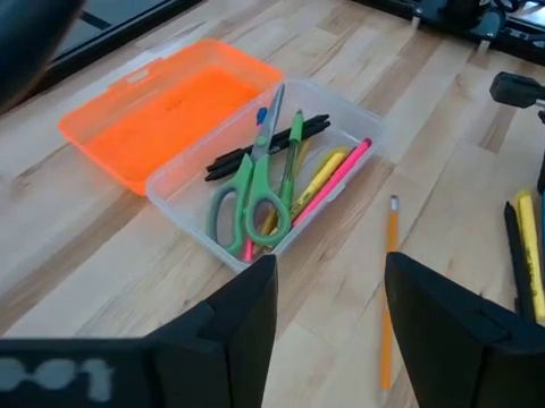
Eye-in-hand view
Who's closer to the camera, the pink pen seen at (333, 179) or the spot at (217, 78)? pink pen seen at (333, 179)
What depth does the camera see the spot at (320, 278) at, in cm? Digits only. 30.9
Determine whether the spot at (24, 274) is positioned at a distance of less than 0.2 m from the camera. no
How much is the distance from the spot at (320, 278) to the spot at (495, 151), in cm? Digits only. 25.7
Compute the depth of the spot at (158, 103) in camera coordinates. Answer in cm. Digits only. 43.9
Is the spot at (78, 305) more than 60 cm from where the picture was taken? no
